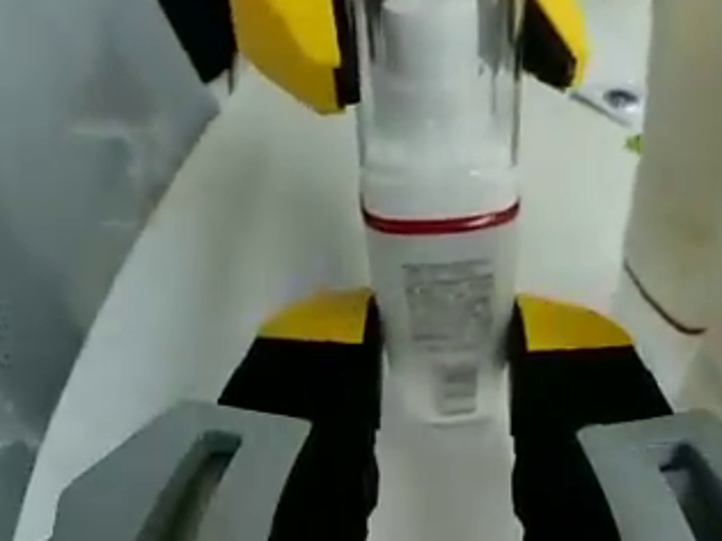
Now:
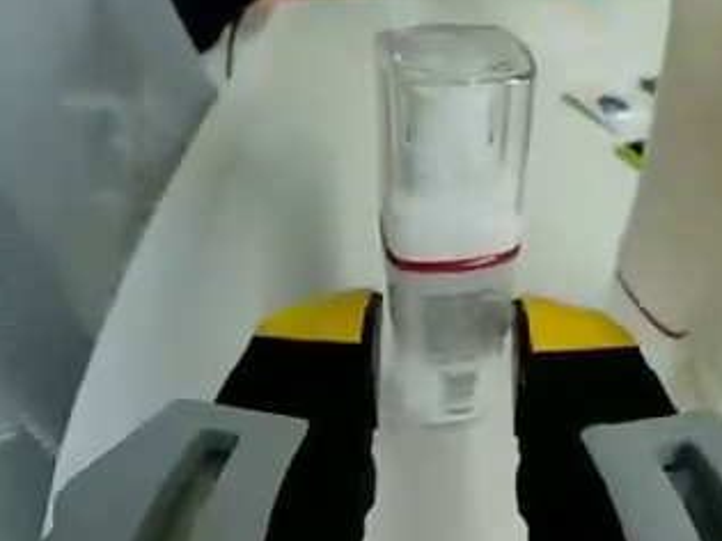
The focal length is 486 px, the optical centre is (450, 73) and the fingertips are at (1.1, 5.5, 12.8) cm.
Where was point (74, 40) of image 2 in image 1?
[70, 60]
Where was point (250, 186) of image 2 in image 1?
[248, 197]
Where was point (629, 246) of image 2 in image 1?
[634, 236]
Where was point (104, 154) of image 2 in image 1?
[115, 181]
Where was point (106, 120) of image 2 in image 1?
[106, 140]
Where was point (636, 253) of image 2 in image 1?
[643, 242]
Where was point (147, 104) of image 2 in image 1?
[155, 129]
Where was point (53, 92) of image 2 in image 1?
[49, 110]
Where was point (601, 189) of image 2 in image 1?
[610, 182]
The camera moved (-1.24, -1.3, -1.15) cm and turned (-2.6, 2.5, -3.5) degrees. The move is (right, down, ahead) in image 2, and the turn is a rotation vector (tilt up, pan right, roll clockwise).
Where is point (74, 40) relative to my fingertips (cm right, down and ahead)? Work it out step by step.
Same point in image 1: (70, 60)
Lens distortion: too large to triangulate
Depth by eye: about 22.7 cm
Right of the camera: about -22.6 cm
Down from the camera: about -2.0 cm
Offset = (right, down, depth) - fingertips = (-22.6, -2.0, 22.7) - (1.1, 5.5, 12.8) = (-23.7, -7.5, 9.9) cm
Between the fingers? no
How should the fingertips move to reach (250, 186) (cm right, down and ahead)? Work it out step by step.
Same point in image 1: (248, 197)
Lens distortion: too large to triangulate
Depth by eye: about 24.1 cm
Right of the camera: about -10.7 cm
Down from the camera: about 6.1 cm
Offset = (right, down, depth) - fingertips = (-10.7, 6.1, 24.1) - (1.1, 5.5, 12.8) = (-11.8, 0.6, 11.3) cm
Between the fingers? no
